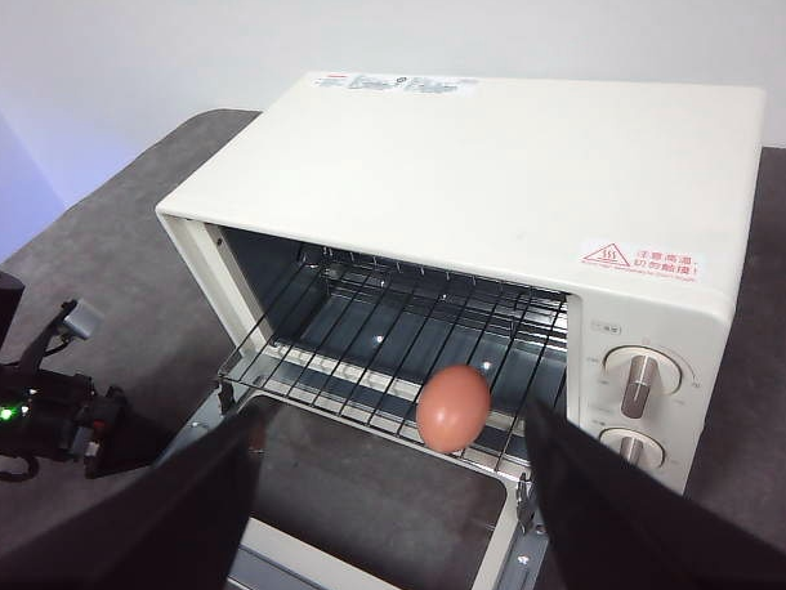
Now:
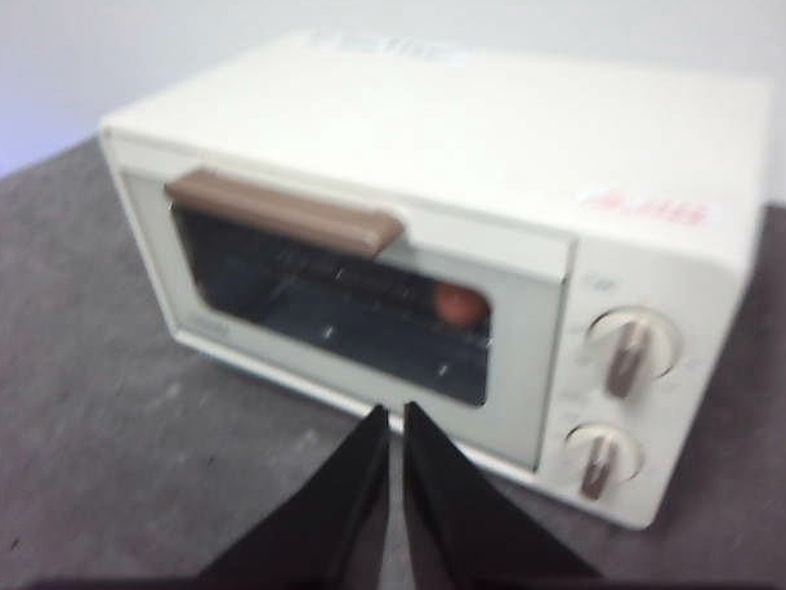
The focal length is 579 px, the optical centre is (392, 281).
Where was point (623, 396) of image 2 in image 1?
[637, 417]
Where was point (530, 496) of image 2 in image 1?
hidden
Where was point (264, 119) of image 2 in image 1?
[298, 184]
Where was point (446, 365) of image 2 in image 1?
[489, 360]
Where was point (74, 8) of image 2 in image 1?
[92, 33]
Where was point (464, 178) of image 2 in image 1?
[480, 238]
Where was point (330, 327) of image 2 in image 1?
[381, 337]
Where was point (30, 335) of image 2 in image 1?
[122, 368]
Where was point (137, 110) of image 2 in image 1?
[186, 186]
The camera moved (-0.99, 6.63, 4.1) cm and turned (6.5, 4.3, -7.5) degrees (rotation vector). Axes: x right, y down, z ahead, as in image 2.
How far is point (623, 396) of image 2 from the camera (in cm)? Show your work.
In image 1: (637, 417)
Lens distortion: small
Corrected for the turn = (637, 417) rotated by (-6.5, -4.3, 7.5) degrees = (571, 512)
Parallax in y = 512 - 396 = 116 px
Pixels from centre = 512 - 281 = 231 px
Depth = (focal length * move down - pixels from centre * move ahead) / parallax = (579 * 6.63 - 231 * 4.1) / 116 = (3838.77 - 947.1) / 116 = 2891.67 / 116 = 24.9 cm
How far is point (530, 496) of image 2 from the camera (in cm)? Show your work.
In image 1: hidden, so can't triangulate
Depth ~ 36.9 cm
